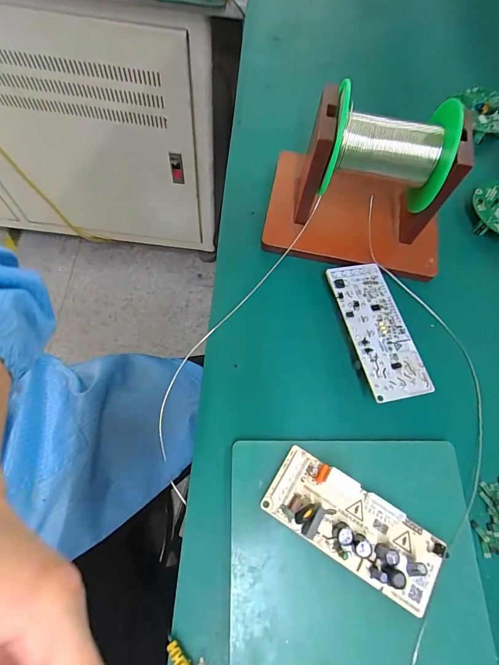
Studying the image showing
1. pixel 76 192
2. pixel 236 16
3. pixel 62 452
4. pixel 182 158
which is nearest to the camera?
pixel 62 452

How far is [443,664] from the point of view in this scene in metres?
0.20

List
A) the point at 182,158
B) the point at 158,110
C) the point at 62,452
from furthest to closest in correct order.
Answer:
the point at 182,158 > the point at 158,110 > the point at 62,452

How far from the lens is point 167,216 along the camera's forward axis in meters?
0.92

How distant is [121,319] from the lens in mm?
1057

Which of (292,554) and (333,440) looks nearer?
(292,554)

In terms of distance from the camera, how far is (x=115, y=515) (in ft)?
1.23

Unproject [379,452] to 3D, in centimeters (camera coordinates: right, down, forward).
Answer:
(8.4, 7.8, 23.6)

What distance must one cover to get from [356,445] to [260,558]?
90 mm

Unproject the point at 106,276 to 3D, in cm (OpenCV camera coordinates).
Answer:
(-43.9, -17.0, 111.3)

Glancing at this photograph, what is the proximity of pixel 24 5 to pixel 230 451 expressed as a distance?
68.4 cm

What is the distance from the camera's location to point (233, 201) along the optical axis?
313mm

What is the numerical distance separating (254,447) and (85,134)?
756mm

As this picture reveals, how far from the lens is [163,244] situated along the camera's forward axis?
40.76 inches

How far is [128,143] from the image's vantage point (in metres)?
0.73

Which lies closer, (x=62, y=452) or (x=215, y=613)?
(x=215, y=613)

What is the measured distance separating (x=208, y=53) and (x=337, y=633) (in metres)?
0.72

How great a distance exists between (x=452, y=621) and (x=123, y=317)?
1002 mm

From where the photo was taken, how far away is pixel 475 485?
0.23 meters

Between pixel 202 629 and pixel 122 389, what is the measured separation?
28.7cm

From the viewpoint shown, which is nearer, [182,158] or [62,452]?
[62,452]

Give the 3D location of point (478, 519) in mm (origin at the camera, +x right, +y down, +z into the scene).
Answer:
(144, 118, 228)

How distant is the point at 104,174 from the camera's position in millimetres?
814
